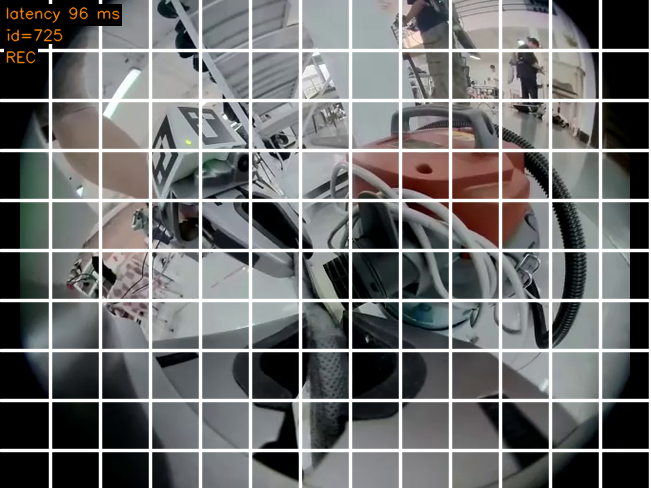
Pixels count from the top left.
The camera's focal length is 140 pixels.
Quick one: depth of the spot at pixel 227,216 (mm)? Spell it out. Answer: one hundred four millimetres
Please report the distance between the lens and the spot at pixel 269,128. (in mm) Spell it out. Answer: six hundred two millimetres
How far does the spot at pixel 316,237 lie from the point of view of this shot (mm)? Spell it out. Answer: eight hundred twelve millimetres
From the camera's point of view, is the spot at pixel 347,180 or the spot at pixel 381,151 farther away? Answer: the spot at pixel 347,180
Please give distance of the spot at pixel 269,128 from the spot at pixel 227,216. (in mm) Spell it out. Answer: eight hundred millimetres
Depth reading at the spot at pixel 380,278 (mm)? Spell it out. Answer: one hundred four millimetres
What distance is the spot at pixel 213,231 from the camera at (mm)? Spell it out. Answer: ninety-eight millimetres
